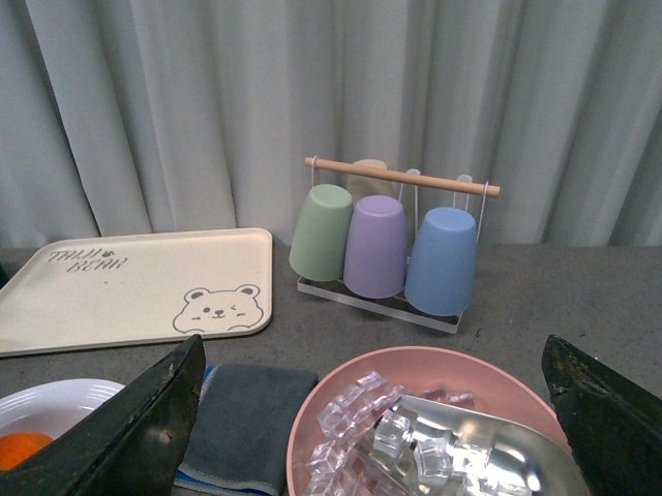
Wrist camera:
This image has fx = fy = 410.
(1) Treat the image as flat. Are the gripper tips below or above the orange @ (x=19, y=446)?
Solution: above
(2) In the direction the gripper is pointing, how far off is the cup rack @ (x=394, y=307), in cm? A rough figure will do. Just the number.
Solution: 36
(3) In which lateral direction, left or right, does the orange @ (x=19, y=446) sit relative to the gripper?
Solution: left
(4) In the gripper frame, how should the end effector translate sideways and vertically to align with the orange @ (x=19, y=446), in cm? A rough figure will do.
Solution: left: 26; down: 23
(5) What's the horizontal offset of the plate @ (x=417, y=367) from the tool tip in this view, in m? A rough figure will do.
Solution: right: 0.07
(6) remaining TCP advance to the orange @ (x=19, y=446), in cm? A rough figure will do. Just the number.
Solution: 13
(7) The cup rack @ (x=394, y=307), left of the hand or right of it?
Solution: right
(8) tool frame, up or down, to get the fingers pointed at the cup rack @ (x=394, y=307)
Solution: down
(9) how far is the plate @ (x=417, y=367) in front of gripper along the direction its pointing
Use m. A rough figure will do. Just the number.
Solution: 0.19
